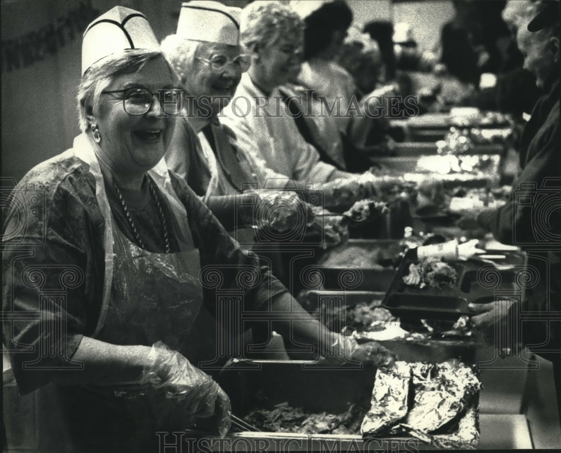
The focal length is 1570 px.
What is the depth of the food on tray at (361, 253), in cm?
460.2
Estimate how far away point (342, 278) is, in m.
4.291
